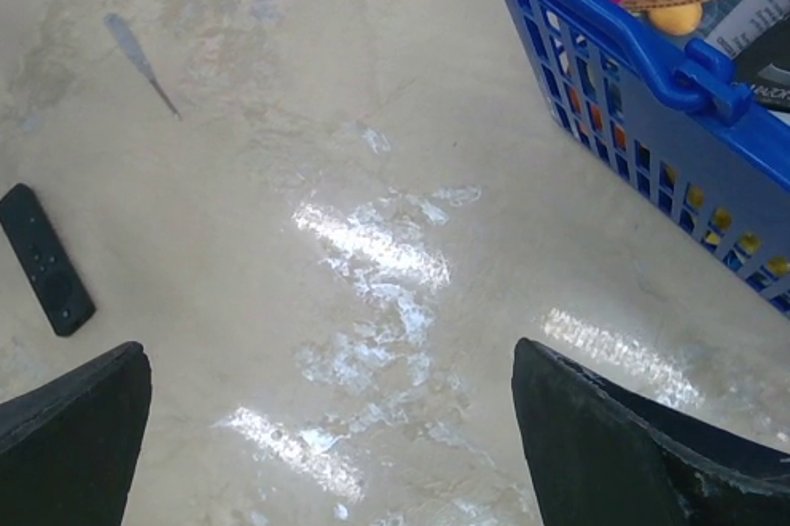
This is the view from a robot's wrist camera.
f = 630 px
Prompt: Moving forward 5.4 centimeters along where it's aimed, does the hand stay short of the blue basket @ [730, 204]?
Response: yes

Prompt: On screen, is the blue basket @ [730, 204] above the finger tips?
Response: yes

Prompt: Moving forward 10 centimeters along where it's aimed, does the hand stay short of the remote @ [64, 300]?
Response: yes

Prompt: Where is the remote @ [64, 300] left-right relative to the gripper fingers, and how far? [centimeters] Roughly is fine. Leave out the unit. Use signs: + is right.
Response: -22

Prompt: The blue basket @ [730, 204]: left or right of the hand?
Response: right

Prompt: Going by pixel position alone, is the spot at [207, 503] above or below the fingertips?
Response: below

